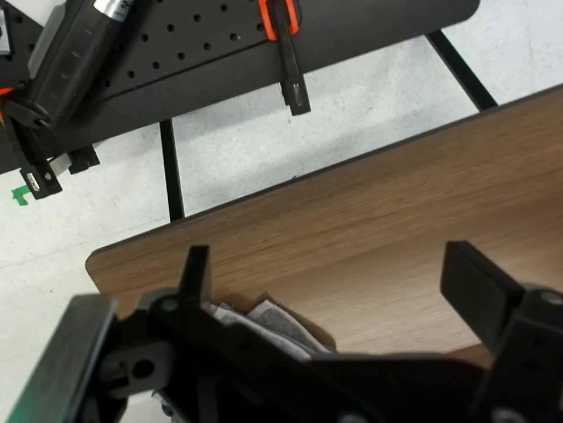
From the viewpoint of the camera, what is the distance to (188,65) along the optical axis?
1.319 feet

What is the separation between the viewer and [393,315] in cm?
53.6

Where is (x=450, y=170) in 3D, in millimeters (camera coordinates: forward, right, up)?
(466, 178, 44)

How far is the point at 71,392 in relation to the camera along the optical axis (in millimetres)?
81

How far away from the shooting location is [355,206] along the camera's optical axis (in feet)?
1.567

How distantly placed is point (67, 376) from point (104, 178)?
3.926 feet

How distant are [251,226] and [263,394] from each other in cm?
40.6

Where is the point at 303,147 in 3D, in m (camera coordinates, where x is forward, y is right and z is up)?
(1.217, 0.061, 0.181)

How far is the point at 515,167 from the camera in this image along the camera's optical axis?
467 mm

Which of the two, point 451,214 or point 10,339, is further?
point 10,339

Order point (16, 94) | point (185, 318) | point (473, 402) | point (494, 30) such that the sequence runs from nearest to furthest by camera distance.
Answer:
point (473, 402), point (185, 318), point (16, 94), point (494, 30)

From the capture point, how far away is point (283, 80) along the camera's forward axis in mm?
397

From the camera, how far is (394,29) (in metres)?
0.401

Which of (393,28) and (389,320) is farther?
(389,320)

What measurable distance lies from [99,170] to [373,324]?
0.923 metres

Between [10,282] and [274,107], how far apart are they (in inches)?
38.29

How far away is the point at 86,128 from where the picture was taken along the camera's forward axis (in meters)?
0.425

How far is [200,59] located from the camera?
400mm

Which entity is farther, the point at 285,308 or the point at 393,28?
the point at 285,308

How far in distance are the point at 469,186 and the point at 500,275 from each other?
0.368 metres

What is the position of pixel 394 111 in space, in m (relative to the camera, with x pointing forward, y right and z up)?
(1.193, 0.306, 0.271)

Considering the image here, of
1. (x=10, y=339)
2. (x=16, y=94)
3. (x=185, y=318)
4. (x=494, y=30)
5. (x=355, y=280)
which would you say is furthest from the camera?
(x=10, y=339)

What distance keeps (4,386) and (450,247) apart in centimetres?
175.6
